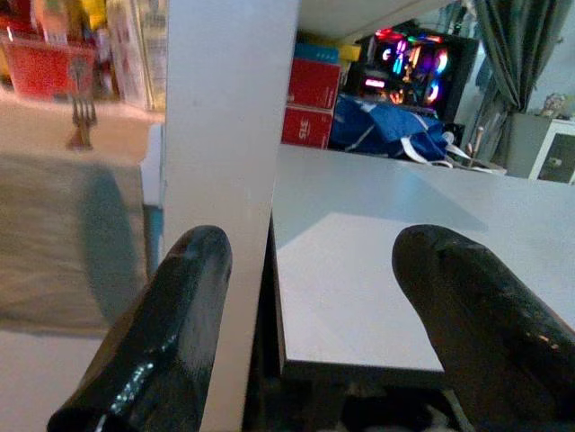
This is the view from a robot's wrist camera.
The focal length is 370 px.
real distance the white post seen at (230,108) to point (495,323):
23.6 cm
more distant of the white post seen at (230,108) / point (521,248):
point (521,248)
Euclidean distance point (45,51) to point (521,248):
71.7 cm
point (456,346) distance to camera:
7.5 cm
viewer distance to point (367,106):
95.8 cm
